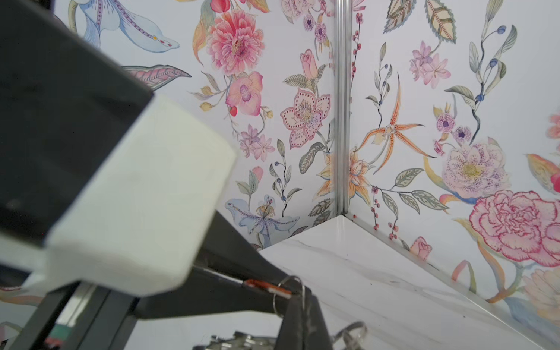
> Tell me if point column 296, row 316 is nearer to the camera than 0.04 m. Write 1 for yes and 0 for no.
0
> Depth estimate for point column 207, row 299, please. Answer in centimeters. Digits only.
11.2
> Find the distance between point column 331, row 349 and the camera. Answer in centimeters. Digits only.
6.8
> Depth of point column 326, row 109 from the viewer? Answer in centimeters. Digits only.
71.9
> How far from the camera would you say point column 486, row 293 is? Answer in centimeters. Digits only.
49.2
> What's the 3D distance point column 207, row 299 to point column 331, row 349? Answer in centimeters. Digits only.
6.3
